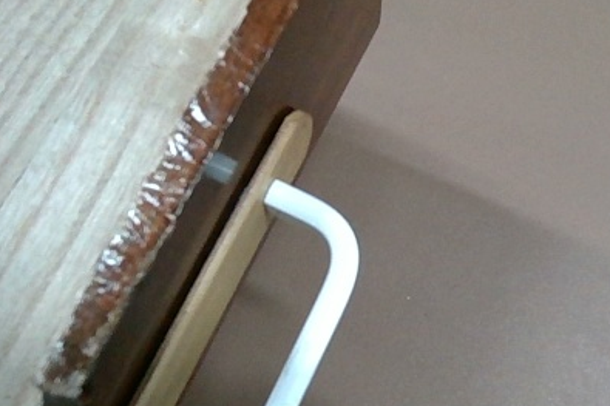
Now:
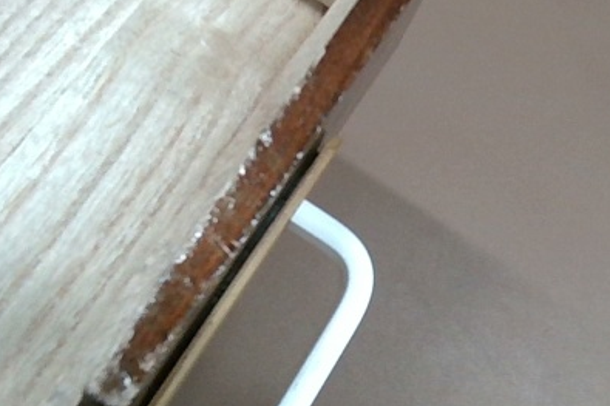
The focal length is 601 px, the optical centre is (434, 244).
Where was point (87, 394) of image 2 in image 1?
moved
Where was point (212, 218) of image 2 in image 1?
moved
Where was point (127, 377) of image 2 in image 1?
moved
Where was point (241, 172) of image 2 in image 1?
moved
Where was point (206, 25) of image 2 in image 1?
moved
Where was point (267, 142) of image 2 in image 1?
moved
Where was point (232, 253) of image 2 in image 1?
moved
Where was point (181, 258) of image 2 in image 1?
moved
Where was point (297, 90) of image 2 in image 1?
moved
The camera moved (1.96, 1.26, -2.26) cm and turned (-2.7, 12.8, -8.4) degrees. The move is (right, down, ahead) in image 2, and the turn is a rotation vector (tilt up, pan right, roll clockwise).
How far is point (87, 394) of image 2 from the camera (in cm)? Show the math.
In image 1: it moved, so can't triangulate
Estimated depth ≈ 11.5 cm
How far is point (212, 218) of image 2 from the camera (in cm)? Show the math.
In image 1: it moved, so can't triangulate
Estimated depth ≈ 12.7 cm
